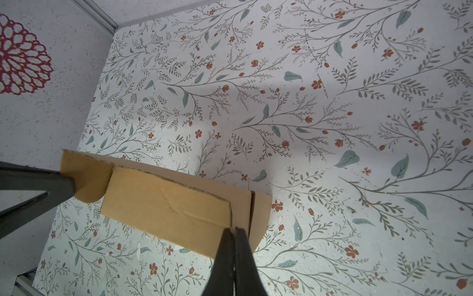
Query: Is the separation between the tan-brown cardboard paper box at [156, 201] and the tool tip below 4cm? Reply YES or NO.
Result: NO
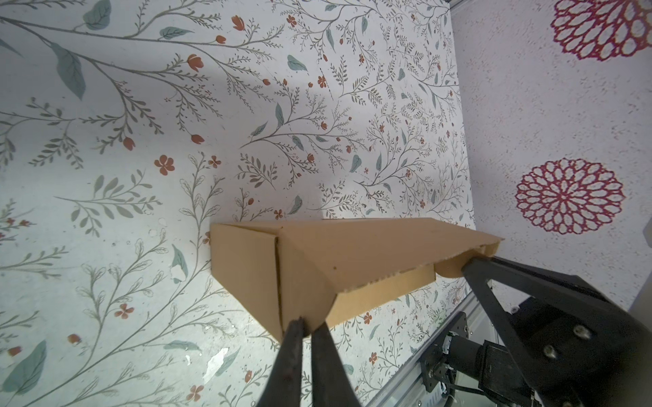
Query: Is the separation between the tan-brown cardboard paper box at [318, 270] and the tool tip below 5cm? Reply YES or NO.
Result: YES
